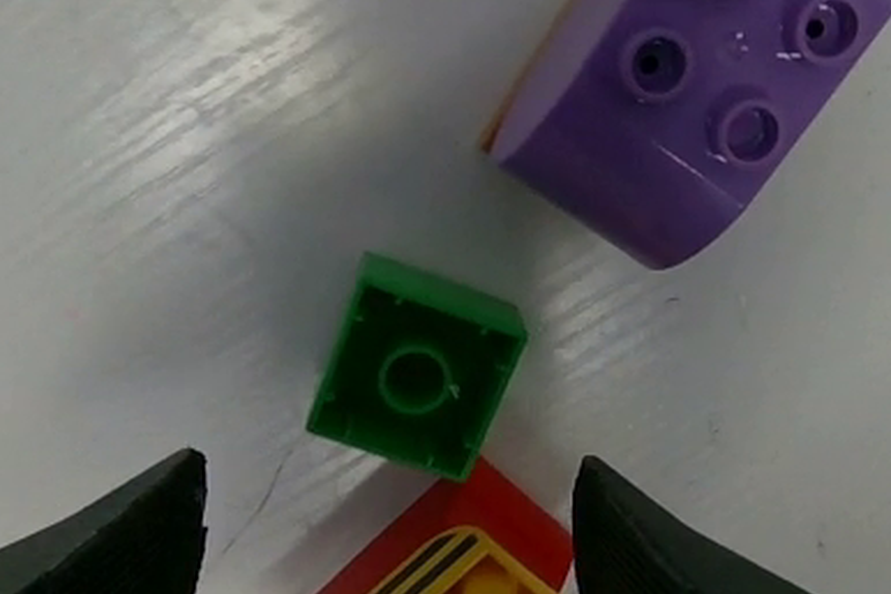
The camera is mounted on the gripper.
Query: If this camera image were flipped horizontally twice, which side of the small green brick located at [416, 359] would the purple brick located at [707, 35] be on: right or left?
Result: right
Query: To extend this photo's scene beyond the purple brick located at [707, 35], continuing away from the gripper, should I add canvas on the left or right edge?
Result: right
